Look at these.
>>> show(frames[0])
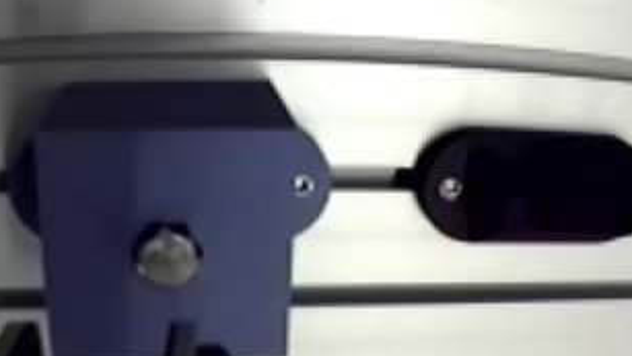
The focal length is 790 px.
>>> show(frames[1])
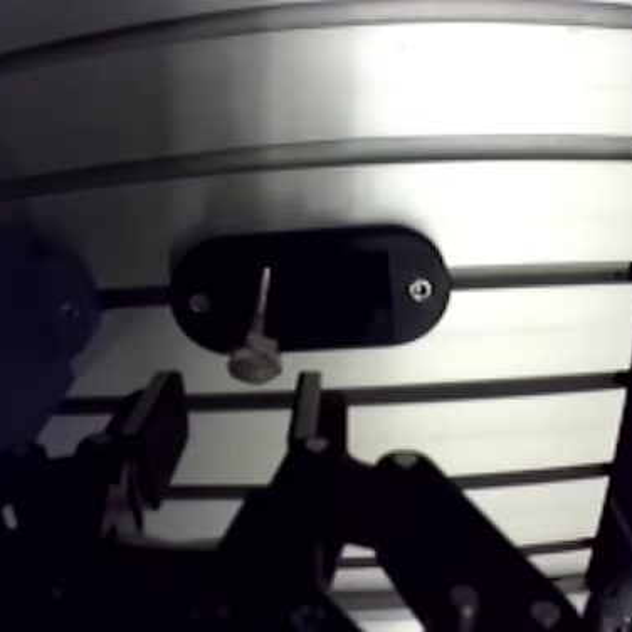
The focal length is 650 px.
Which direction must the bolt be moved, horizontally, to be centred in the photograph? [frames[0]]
right
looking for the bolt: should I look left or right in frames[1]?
right
